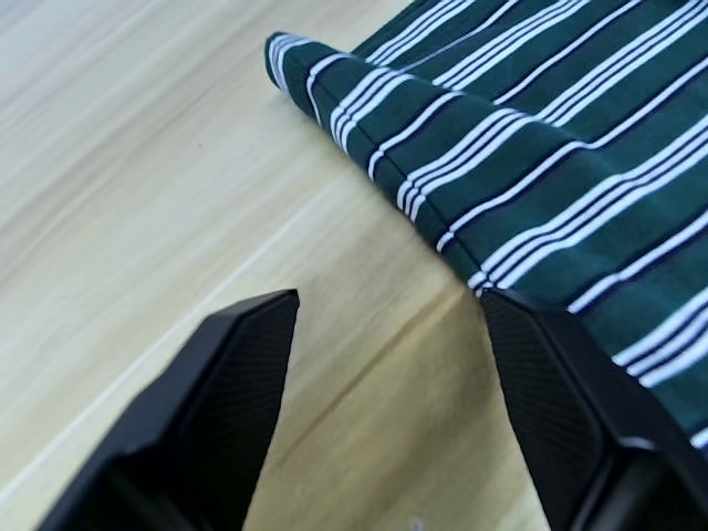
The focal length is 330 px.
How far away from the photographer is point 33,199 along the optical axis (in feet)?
0.560

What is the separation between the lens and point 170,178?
158mm

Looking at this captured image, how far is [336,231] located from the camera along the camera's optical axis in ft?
0.417

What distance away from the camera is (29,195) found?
0.567 ft

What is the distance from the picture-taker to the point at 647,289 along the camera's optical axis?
0.092 meters

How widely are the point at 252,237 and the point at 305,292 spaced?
0.035 metres

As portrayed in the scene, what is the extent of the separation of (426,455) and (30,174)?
9.54 inches

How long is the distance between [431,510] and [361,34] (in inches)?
7.95

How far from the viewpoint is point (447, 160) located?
0.118 meters

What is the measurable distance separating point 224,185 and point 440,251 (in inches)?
3.98

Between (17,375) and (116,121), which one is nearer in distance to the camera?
(17,375)

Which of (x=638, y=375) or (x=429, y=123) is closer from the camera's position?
(x=638, y=375)

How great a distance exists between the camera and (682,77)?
0.390ft

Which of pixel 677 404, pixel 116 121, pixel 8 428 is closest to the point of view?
pixel 677 404

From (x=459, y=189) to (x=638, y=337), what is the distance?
6.6cm

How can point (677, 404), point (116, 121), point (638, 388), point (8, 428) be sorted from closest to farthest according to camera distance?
point (638, 388), point (677, 404), point (8, 428), point (116, 121)

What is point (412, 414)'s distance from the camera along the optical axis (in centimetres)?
9.9

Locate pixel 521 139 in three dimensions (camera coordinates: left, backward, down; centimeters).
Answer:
(-5.3, -11.2, -4.8)

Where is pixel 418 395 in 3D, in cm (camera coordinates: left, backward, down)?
(-1.7, -10.0, 3.3)

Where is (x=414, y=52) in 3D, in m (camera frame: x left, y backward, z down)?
(-0.023, -0.153, -0.106)

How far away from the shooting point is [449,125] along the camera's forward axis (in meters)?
0.120

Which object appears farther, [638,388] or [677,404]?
[677,404]

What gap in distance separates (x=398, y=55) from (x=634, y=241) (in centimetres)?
12.6
